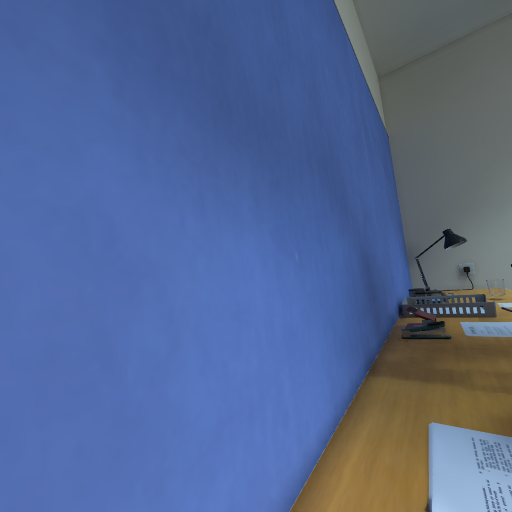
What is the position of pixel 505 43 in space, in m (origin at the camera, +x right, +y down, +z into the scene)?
(1.713, -1.459, 1.775)

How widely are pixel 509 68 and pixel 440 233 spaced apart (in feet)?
3.842

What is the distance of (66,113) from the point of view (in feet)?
0.567

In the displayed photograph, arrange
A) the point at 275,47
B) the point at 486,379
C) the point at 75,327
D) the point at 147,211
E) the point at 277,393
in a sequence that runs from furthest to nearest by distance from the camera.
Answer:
the point at 486,379 → the point at 275,47 → the point at 277,393 → the point at 147,211 → the point at 75,327

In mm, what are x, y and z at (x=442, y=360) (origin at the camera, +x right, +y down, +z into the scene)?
(511, 286, 708)

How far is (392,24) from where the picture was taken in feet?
5.703

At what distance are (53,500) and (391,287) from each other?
4.278 ft

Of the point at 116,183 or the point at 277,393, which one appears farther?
the point at 277,393

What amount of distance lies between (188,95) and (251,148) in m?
0.111

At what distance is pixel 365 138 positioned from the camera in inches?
46.50

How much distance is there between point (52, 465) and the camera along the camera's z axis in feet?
0.469

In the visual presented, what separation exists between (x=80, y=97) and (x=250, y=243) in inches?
8.22

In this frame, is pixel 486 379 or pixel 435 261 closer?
pixel 486 379

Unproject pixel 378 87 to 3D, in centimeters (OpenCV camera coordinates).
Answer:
(102.4, -140.9, 216.2)

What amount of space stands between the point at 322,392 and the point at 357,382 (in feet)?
0.701

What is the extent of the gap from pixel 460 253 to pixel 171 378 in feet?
7.677

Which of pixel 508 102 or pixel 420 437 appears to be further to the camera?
pixel 508 102

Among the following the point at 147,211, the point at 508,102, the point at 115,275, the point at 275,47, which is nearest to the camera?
the point at 115,275

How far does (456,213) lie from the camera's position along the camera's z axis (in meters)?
1.934

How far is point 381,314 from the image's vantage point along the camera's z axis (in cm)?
93.6

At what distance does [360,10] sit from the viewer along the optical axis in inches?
63.60

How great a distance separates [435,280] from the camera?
201.2cm

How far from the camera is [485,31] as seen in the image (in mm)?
1833
